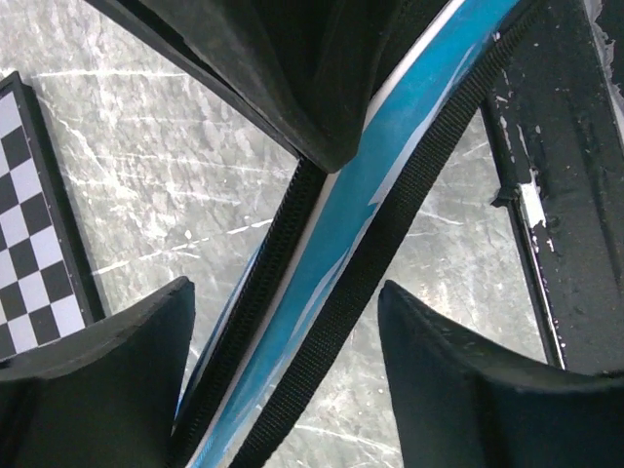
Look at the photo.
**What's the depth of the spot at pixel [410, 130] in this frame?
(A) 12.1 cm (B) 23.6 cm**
A

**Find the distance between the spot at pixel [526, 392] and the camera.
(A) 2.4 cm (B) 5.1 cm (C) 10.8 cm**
B

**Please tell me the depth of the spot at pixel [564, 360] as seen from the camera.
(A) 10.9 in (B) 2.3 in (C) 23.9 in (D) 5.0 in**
A

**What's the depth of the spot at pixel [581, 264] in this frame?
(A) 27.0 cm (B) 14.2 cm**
A

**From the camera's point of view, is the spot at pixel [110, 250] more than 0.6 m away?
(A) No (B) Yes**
A

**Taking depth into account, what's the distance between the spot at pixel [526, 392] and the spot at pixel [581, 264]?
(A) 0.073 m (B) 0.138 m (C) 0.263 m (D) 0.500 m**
C

